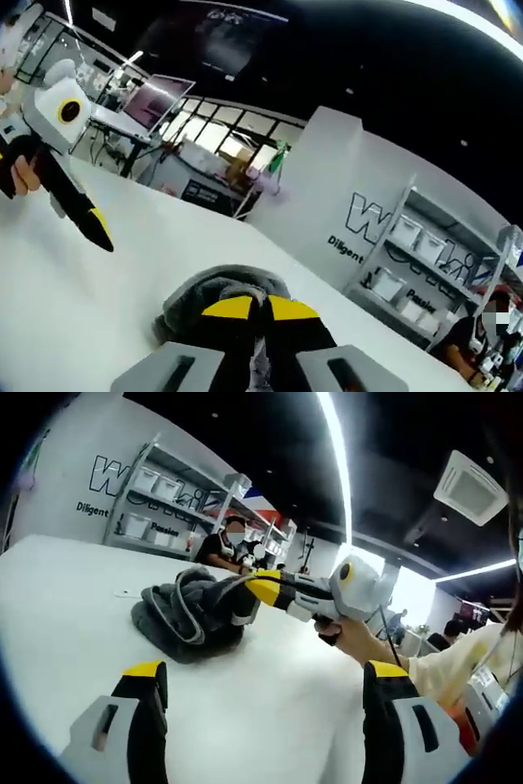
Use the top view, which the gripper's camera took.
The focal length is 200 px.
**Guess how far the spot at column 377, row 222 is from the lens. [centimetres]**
Approximately 225.3 cm.

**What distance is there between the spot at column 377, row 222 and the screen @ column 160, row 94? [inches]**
About 100.6 in, straight-line.

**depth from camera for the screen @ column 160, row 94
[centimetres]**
62.1 cm from the camera.

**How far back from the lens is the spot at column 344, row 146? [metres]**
The depth is 2.637 m.

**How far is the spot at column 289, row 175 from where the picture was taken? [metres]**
Close to 2.845 m.

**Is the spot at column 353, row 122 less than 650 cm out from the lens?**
yes

